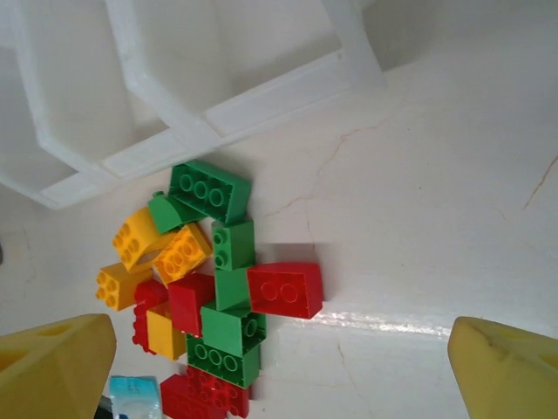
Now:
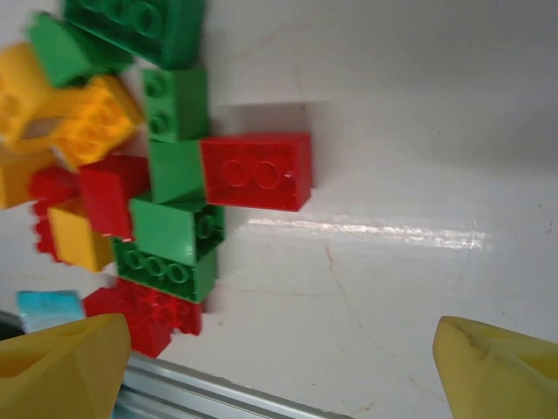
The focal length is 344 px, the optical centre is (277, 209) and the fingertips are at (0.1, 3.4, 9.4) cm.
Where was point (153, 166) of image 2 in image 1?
[217, 285]
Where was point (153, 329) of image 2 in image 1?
[211, 411]
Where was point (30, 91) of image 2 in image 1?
[146, 236]
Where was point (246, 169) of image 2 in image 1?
[276, 289]
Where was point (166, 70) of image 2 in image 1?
[226, 227]
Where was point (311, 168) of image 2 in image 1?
[322, 287]
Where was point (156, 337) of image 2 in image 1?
[213, 417]
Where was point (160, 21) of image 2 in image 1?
[223, 198]
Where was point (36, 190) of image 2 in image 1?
[138, 297]
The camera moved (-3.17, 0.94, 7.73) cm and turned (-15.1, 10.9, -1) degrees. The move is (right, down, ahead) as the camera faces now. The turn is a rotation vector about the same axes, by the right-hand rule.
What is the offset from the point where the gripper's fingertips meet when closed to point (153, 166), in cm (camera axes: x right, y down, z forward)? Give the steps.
Same point in image 1: (217, 285)
Lens distortion: small
Without the rotation = (217, 285) rotated by (15.1, -10.9, 1) degrees = (148, 193)
Parallax in y = 193 - 166 = 27 px
Pixels from centre = 193 - 209 = -16 px
Depth = (focal length × move down - pixels from centre × move ahead) / parallax = (344 × 0.94 - (-16) × 7.73) / 27 = (323.36 - (-123.68)) / 27 = 447.04 / 27 = 16.6 cm
Right of the camera = (x - centre x) × depth / focal length = (153 - 277) × 16.6 / 344 = -6.0 cm
Down from the camera = (y - centre y) × depth / focal length = (166 - 209) × 16.6 / 344 = -2.1 cm
Offset = (right, down, depth) - fingertips = (-6.0, -2.1, 16.6) - (0.1, 3.4, 9.4) = (-6.1, -5.5, 7.2) cm
Between the fingers? no
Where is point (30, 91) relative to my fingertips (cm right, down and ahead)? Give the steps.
Same point in image 1: (146, 236)
Lens distortion: small
Without the rotation = (146, 236) rotated by (15.1, -10.9, 1) degrees = (61, 139)
Parallax in y = 139 - 91 = 48 px
Pixels from centre = 139 - 209 = -70 px
Depth = (focal length × move down - pixels from centre × move ahead) / parallax = (344 × 0.94 - (-70) × 7.73) / 48 = (323.36 - (-541.1)) / 48 = 864.46 / 48 = 18.0 cm
Right of the camera ≈ -13.1 cm
Down from the camera ≈ -6.3 cm
Offset = (right, down, depth) - fingertips = (-13.1, -6.3, 18.0) - (0.1, 3.4, 9.4) = (-13.2, -9.7, 8.6) cm
Between the fingers? no
